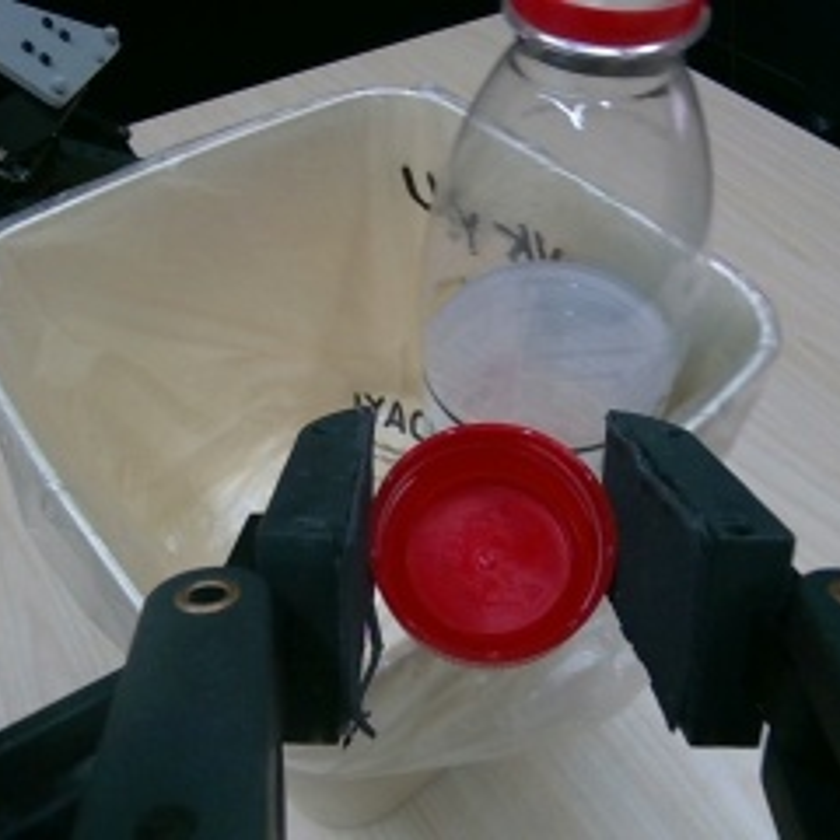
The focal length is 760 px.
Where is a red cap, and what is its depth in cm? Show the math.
Location: (488, 540)
Opposite edges: (493, 425), (493, 663)
Span in pixels = 663 - 425 = 238 px
Physical span ≈ 2.8 cm
Distance = focal length × physical span / span in pixels = 760 × 2.8 / 238 = 8.9 cm
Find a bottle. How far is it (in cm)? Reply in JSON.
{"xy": [575, 194], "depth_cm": 13.5}
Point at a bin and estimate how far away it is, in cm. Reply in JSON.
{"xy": [211, 316], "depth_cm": 25.7}
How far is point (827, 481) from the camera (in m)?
0.325
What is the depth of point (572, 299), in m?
0.149
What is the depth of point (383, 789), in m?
0.219
